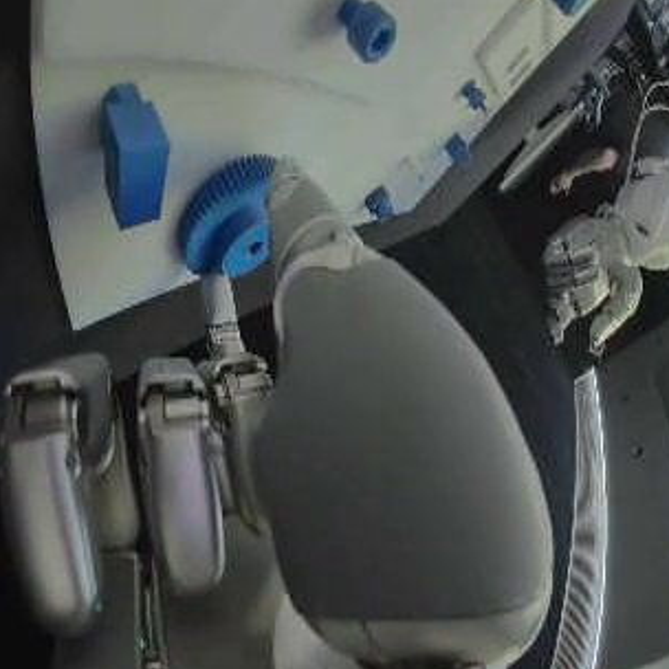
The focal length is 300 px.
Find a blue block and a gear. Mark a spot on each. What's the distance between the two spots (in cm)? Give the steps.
Blue block: at (135, 144), depth: about 5.3 cm
Gear: at (223, 229), depth: about 11.9 cm
Difference across the image: about 0.3 cm
Depth difference = 11.9 - 5.3 = 6.6 cm
Distance = sqrt(difference across the image^2 + depth difference^2) = sqrt(0.3^2 + 6.6^2) = 6.6 cm
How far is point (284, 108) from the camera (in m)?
0.10
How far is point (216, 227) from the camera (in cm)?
11.8
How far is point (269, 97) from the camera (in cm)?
9.3
